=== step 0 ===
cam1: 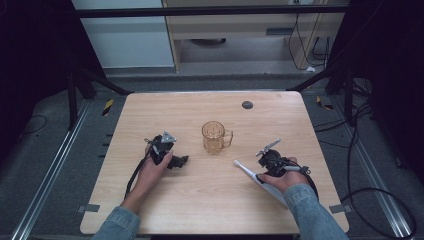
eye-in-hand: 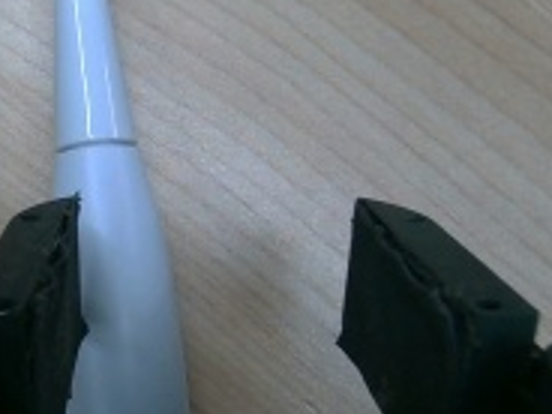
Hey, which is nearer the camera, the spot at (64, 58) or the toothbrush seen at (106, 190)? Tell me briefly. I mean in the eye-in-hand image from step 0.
The toothbrush seen at (106, 190) is closest.
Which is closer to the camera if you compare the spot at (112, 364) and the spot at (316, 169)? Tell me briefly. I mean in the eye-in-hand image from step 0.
The nearer one is the spot at (112, 364).
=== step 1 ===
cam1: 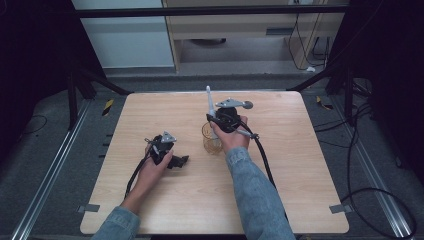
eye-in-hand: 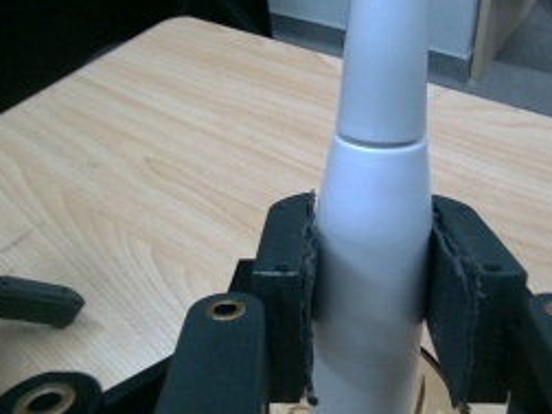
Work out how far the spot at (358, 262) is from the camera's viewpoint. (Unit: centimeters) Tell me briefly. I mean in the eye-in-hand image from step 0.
9.9 centimetres or so.
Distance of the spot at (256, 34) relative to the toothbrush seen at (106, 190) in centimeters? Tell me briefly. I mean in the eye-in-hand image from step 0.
Approximately 5.7 centimetres.
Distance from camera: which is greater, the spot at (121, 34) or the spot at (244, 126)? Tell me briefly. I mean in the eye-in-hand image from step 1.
Farther: the spot at (121, 34)
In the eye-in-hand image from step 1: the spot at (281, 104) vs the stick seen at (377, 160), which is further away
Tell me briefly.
The spot at (281, 104) is the farther one.
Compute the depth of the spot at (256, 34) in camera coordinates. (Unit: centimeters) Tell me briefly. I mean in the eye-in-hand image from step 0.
Around 14.4 centimetres.
